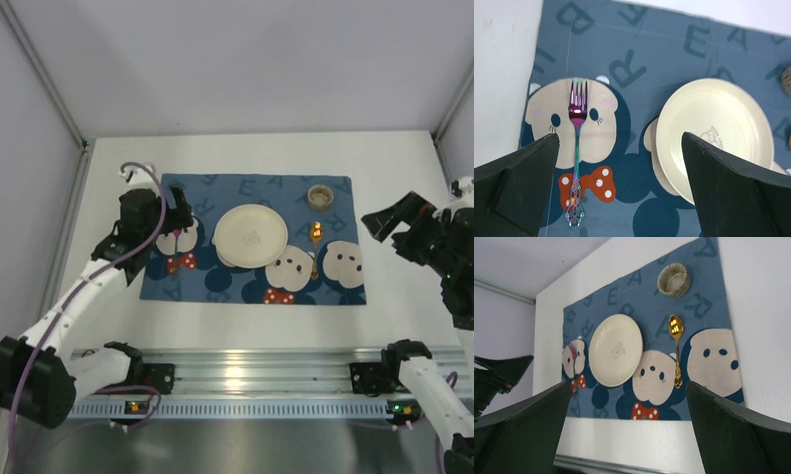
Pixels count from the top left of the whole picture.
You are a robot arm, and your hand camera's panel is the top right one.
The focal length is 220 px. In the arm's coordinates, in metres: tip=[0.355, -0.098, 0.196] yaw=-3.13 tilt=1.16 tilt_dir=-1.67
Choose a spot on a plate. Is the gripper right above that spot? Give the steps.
Plate: pixel (714, 138)
Where the gripper would land: (592, 156)
Offset right in the picture ≈ 0.200 m
Offset up in the picture ≈ 0.033 m
Picture right, in the arm's axes = (cos(yaw), sin(yaw)) = (cos(-3.13), sin(-3.13)) = (-1.000, -0.012)
Picture up, in the arm's axes = (-sin(yaw), cos(yaw)) = (0.012, -1.000)
Move = offset right × picture right + offset up × picture up = 0.200 × (-1.000, -0.012) + 0.033 × (0.012, -1.000) = (-0.200, -0.035) m
Target = tip + move = (0.355, -0.098) + (-0.200, -0.035) = (0.155, -0.133) m
Distance to move = √((-0.200)² + (-0.035)²) = 0.203 m
Lined up (within 0.02 m)? 0.203 ≥ 0.02, so no
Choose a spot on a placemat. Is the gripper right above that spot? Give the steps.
Placemat: pixel (659, 45)
Where the gripper would land: (592, 156)
Offset right in the picture ≈ 0.106 m
Offset up in the picture ≈ 0.188 m
Picture right, in the arm's axes = (cos(yaw), sin(yaw)) = (cos(-3.13), sin(-3.13)) = (-1.000, -0.012)
Picture up, in the arm's axes = (-sin(yaw), cos(yaw)) = (0.012, -1.000)
Move = offset right × picture right + offset up × picture up = 0.106 × (-1.000, -0.012) + 0.188 × (0.012, -1.000) = (-0.104, -0.189) m
Target = tip + move = (0.355, -0.098) + (-0.104, -0.189) = (0.251, -0.287) m
Distance to move = √((-0.104)² + (-0.189)²) = 0.216 m
Lined up (within 0.02 m)? 0.216 ≥ 0.02, so no
